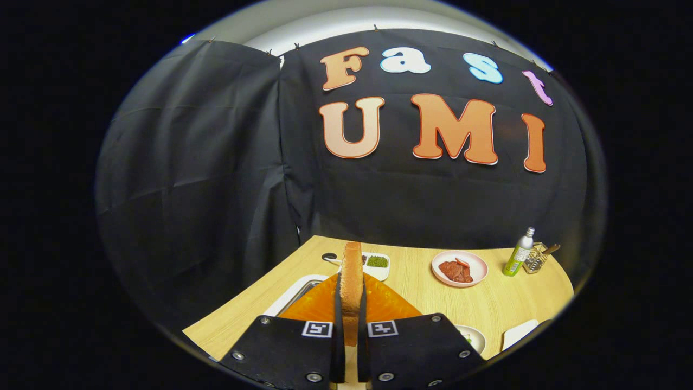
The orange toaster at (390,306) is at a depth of 8 cm.
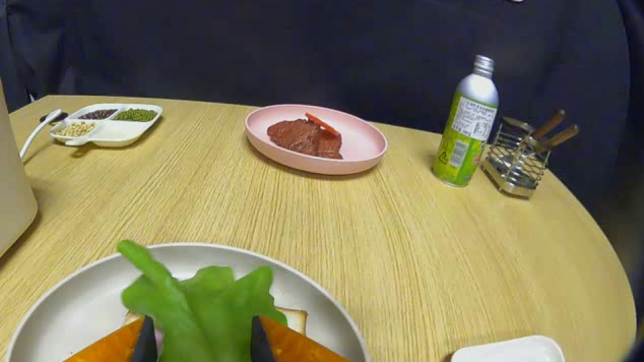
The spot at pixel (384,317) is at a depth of 24 cm.
